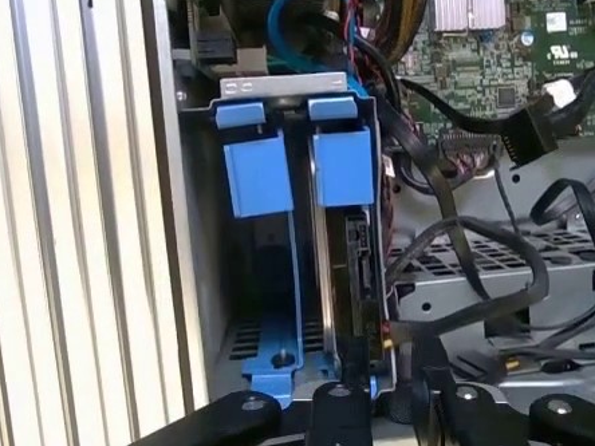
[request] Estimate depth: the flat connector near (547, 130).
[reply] 13.8 cm.
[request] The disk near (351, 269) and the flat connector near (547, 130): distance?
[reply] 8.9 cm.
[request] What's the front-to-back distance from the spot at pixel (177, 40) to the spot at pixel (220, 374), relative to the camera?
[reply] 3.7 cm.
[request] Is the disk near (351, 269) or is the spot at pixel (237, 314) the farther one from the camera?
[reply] The spot at pixel (237, 314).
